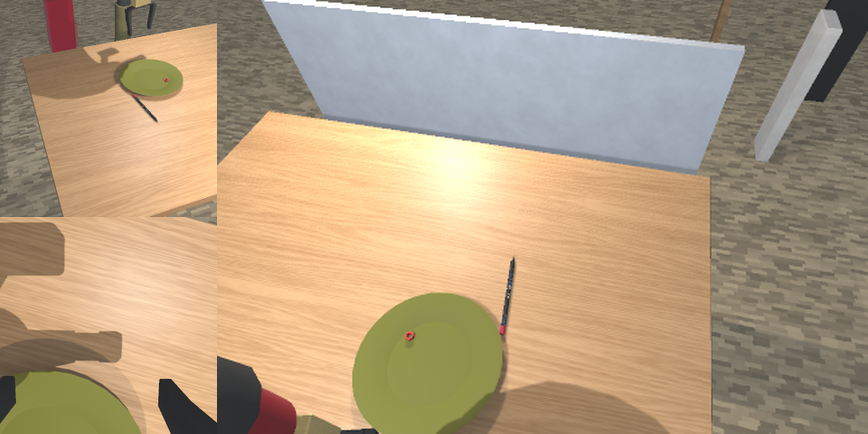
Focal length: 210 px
**From where this photo was taken, how far away is the plate at pixel x=61, y=433?
Options: 25.7 cm | 16.2 cm | 40.7 cm | 64.4 cm**
25.7 cm

**depth of point x=112, y=343
Options: 24.0 cm | 45.7 cm | 165.9 cm | 87.1 cm**
24.0 cm

**Let me know whether point x=102, y=303 is farther from the camera than 15 cm.
Options: Yes | No**
Yes

**Is point x=10, y=370 less than 33 cm out from the lens?
Options: No | Yes**
Yes

**Estimate how far from the lens point x=35, y=248 is.
Options: 21.8 cm | 10.4 cm | 5.0 cm | 45.5 cm**
21.8 cm

**How far into the scene is point x=38, y=294, counting from the camera?
Options: 66.9 cm | 22.8 cm | 114.6 cm | 39.0 cm**
22.8 cm

